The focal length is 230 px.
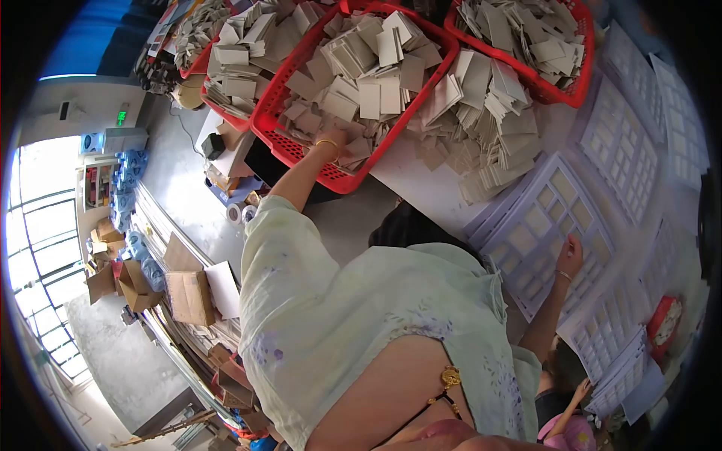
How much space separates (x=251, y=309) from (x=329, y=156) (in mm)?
367

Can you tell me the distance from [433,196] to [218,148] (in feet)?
3.919

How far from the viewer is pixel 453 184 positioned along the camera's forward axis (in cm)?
58.0

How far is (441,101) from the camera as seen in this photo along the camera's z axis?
43.5 cm

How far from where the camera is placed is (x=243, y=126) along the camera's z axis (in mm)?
581

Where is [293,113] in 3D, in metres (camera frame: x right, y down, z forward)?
(-0.185, -0.307, 0.556)

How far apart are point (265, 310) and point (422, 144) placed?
0.536 m

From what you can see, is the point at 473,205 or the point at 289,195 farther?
the point at 473,205

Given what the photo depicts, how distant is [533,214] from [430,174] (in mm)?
301

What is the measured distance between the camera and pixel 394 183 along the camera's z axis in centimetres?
62.3

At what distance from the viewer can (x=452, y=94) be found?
398 mm

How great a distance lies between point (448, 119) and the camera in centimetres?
49.5

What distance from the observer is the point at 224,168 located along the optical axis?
46.59 inches

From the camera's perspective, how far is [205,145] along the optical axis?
1.056m

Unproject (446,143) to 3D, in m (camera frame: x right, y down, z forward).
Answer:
(0.221, -0.216, 0.548)

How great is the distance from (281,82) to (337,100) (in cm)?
16.5

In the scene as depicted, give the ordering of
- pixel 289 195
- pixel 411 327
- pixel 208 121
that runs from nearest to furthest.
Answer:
pixel 411 327 → pixel 289 195 → pixel 208 121

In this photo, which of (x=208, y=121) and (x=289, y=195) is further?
(x=208, y=121)

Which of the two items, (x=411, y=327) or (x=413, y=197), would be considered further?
(x=413, y=197)

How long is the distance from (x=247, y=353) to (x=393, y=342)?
0.141m

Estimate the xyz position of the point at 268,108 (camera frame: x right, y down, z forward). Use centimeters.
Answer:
(-25.0, -31.8, 52.6)

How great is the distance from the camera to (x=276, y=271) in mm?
252

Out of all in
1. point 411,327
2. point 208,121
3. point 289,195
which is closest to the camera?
point 411,327
